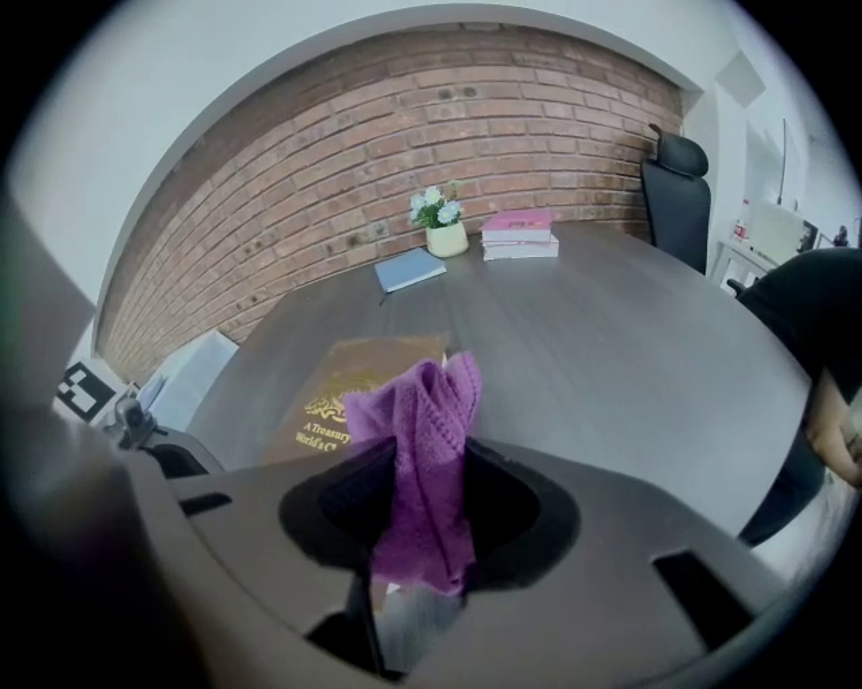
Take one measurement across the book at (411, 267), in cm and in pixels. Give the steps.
Actual size: about 15.2 cm
Opposite edges: (378, 280), (435, 258)
Size in the image = sqrt((435 - 378)^2 + (280 - 258)^2) = 61 px
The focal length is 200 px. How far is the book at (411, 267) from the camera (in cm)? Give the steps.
Depth = focal length * actual size / size in the image = 200 * 15.2 / 61 = 49.8 cm
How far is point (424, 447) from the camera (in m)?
0.09
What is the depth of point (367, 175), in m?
0.49
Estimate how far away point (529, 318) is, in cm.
26.8
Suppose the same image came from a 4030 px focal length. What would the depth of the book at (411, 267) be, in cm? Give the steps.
Depth = focal length * actual size / size in the image = 4030 * 15.2 / 61 = 1004.2 cm
